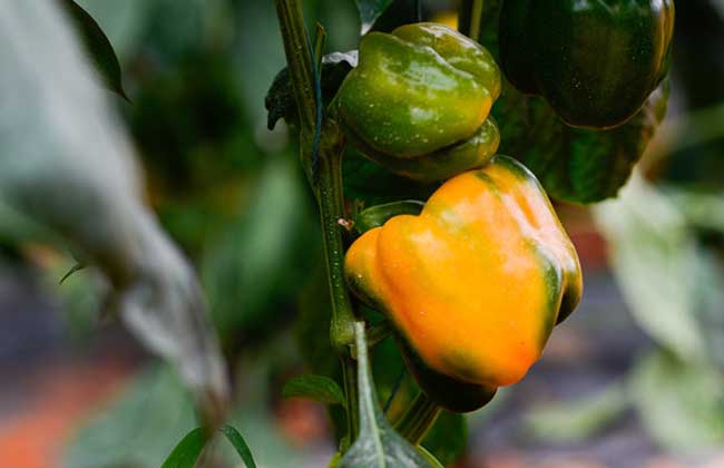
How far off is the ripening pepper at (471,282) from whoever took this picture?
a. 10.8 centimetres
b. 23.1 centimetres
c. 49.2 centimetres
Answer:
c
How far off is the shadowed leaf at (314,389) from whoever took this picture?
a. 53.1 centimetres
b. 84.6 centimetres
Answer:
a
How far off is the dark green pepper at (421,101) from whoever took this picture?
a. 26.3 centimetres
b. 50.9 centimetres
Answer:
b
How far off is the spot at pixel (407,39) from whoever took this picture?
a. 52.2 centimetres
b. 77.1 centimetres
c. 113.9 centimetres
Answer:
a
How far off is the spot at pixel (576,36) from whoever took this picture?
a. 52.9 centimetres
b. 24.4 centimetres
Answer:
a
